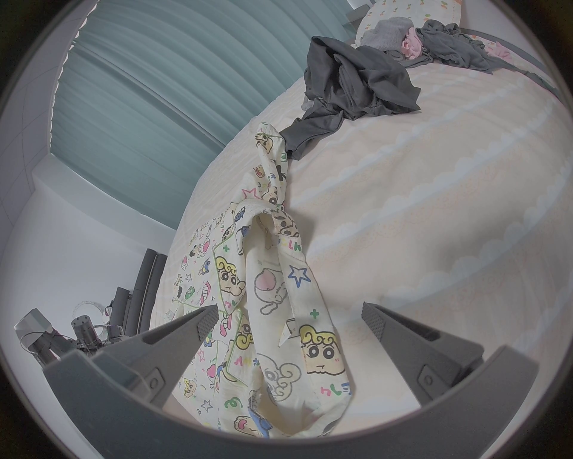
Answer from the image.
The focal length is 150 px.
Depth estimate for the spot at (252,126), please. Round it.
0.76m
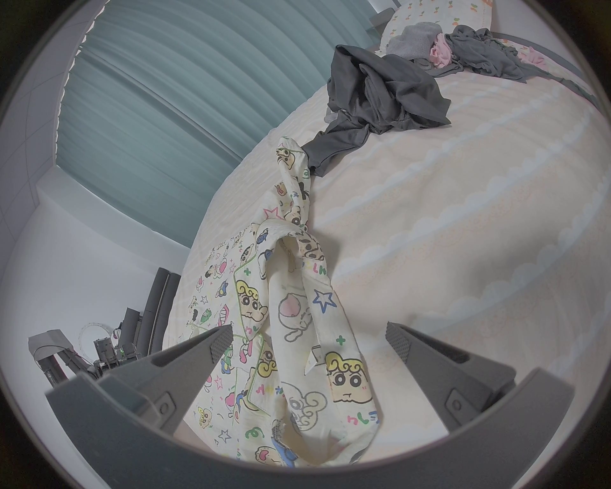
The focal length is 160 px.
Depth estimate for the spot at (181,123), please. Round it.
0.99m
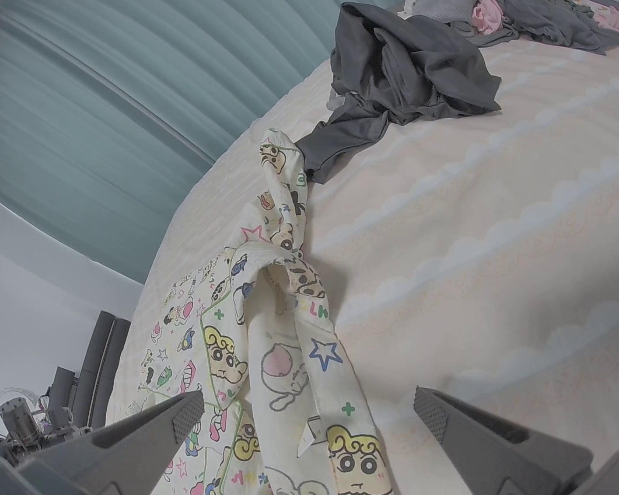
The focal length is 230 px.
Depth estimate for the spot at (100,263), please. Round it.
1.81m
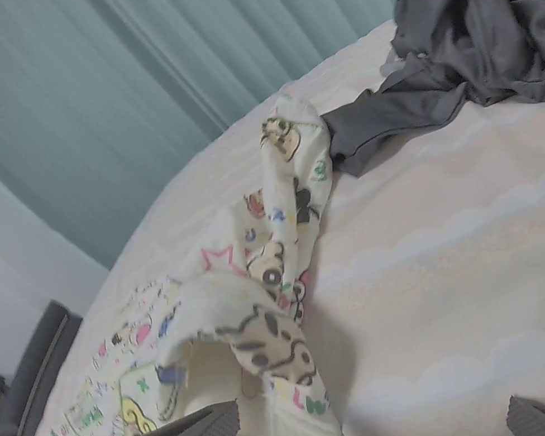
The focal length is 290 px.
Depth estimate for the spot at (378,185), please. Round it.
0.20m
